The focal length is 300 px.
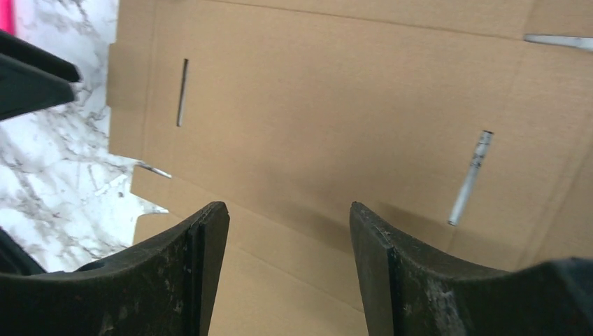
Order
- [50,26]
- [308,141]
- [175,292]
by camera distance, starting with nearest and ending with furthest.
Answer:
[175,292]
[308,141]
[50,26]

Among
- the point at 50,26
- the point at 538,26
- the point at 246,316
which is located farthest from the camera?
the point at 50,26

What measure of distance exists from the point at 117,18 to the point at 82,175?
5.95 inches

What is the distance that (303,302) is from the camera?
199 mm

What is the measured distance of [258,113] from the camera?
0.659 feet

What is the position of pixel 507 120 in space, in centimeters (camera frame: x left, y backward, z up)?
(-9.9, -14.3, 2.3)

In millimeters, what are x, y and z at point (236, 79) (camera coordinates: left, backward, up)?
(42, -206, 61)

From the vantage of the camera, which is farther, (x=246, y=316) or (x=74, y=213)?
(x=74, y=213)

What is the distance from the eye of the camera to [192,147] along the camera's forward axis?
0.750ft

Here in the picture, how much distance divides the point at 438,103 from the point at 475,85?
18 mm

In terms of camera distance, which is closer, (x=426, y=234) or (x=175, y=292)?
(x=175, y=292)

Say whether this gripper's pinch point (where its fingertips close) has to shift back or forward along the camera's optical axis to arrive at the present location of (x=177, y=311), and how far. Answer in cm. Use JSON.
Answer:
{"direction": "back", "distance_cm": 6.1}

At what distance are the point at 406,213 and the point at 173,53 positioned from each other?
0.655 feet

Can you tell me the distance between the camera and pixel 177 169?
23.7cm

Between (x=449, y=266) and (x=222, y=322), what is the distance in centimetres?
20.9

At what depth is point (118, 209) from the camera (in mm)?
276

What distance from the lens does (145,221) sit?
260 millimetres

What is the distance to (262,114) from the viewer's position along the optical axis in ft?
0.655

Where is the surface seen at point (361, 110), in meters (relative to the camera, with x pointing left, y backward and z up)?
(-0.035, -0.172, 0.034)

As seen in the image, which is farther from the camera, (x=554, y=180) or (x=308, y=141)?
(x=308, y=141)

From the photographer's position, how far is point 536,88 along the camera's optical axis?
0.448ft

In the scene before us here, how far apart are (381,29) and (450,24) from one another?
0.034 m

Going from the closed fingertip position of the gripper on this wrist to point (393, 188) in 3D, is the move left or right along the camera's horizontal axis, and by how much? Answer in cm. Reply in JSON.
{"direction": "right", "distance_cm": 5.8}

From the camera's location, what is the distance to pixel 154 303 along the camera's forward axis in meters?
0.074

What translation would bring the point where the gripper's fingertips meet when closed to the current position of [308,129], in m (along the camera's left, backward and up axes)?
(-0.011, -0.038, 0.043)

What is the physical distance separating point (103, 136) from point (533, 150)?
31.8 centimetres

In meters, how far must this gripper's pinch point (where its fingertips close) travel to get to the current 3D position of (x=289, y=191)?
0.047
